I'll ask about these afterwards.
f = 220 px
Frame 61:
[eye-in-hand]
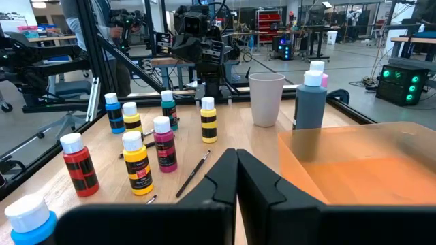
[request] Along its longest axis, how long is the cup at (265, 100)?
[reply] That's around 13.9 cm.
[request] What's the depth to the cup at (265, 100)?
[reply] Somewhere near 52.3 cm.
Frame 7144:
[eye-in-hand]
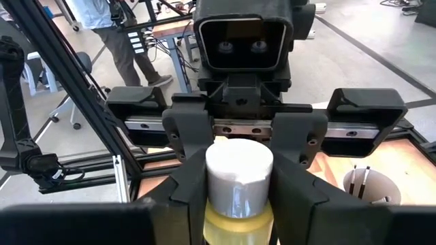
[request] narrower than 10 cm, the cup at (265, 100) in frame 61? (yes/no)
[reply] Yes
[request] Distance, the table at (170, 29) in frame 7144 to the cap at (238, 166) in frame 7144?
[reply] About 166.9 cm.
